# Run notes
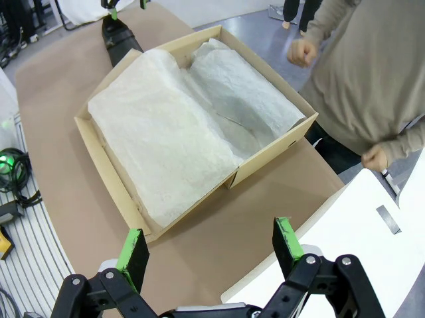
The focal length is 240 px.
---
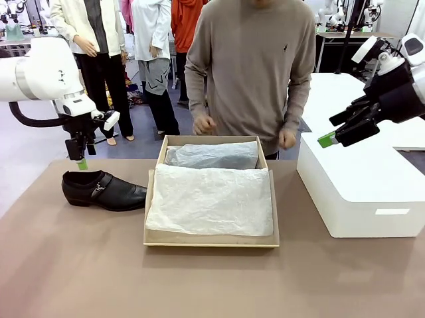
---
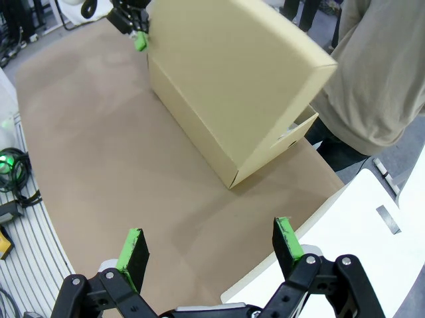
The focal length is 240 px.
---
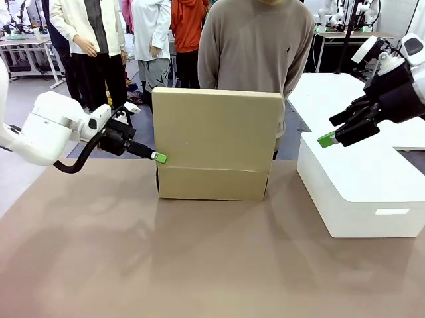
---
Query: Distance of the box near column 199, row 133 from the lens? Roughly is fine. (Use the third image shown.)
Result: ~45 centimetres
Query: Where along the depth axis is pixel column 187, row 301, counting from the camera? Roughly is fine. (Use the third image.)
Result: ~39 centimetres
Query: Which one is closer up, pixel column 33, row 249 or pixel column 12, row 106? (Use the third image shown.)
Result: pixel column 33, row 249
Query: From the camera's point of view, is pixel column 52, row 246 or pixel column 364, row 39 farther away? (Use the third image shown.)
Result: pixel column 52, row 246
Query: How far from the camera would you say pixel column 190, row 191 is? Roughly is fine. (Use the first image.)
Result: ~40 centimetres
